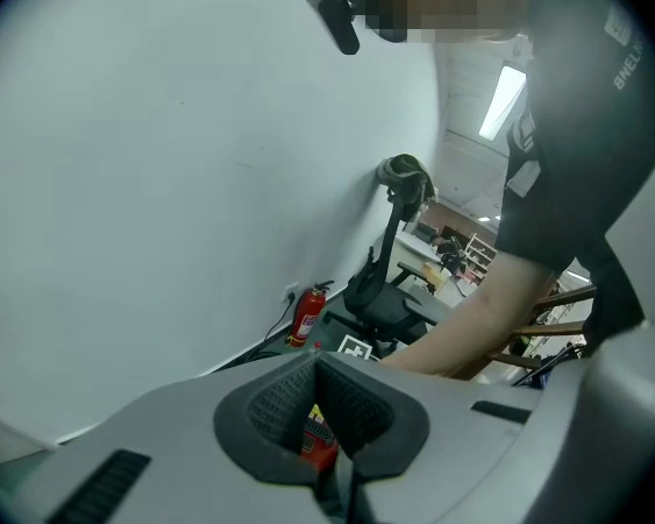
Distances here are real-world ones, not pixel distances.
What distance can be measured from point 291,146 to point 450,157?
3.577 metres

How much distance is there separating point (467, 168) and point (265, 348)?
410.7 cm

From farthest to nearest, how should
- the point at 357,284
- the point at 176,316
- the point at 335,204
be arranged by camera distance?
the point at 357,284
the point at 335,204
the point at 176,316

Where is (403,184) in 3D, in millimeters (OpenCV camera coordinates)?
(394, -402, 845)

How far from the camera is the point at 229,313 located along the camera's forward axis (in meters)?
0.628

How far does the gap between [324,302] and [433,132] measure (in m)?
2.277

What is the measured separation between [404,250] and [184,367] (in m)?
1.864

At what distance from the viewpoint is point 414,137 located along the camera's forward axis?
129.2 centimetres

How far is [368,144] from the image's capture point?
0.821 metres

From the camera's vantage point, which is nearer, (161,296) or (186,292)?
(161,296)

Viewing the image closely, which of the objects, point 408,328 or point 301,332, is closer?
point 408,328

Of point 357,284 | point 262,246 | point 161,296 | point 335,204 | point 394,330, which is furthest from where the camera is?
point 357,284

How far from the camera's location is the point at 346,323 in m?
1.461

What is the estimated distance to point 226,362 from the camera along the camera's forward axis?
765 mm

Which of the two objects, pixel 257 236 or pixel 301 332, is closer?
pixel 257 236

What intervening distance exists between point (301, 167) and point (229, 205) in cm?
28.7

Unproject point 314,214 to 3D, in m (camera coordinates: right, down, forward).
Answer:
(-0.056, -0.214, 0.778)

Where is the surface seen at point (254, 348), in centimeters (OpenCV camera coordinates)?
(-43.8, 52.4, 93.5)

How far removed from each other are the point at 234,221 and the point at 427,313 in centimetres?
101.3

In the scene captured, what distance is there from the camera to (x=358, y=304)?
1099 millimetres

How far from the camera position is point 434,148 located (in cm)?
205.9

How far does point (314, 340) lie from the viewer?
1308mm

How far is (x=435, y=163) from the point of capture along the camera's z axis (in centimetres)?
267.7
